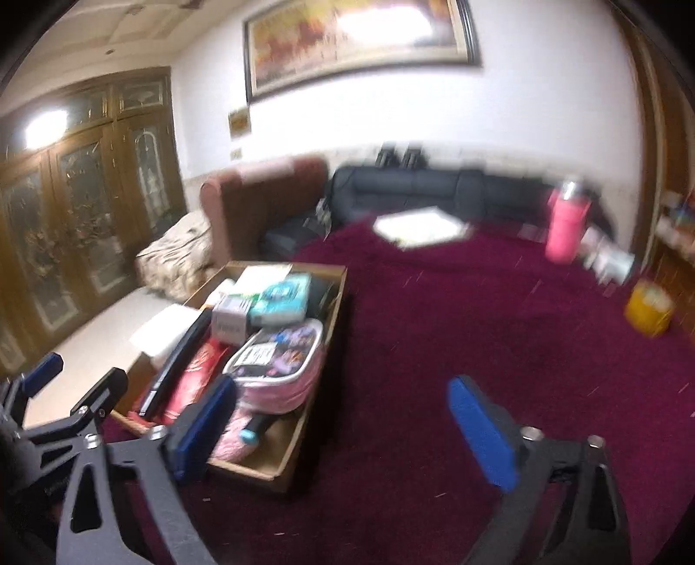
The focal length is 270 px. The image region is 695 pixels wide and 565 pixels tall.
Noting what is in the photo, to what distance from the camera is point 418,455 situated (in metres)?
0.18

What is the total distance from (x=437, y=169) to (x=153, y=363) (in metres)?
1.61

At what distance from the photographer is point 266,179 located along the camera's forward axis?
134.8 centimetres

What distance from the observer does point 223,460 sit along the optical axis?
6.19 inches

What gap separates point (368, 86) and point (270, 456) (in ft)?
6.58

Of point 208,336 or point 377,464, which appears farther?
point 208,336

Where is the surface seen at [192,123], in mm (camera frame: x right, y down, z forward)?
(-1743, -2037, 2218)

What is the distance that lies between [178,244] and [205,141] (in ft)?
4.20

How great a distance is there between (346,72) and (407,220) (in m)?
1.59

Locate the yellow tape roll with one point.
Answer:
(649, 313)

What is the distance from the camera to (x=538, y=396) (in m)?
0.20

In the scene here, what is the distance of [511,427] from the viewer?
6.6cm

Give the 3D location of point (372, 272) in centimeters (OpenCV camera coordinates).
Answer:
(4.9, -4.5, 44.6)

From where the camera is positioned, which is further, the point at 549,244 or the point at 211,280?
the point at 549,244

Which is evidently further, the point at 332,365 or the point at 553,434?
the point at 332,365

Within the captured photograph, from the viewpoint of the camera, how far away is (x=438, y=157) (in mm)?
1476

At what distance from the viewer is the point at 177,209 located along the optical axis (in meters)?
2.72

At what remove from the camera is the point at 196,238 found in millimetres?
2091
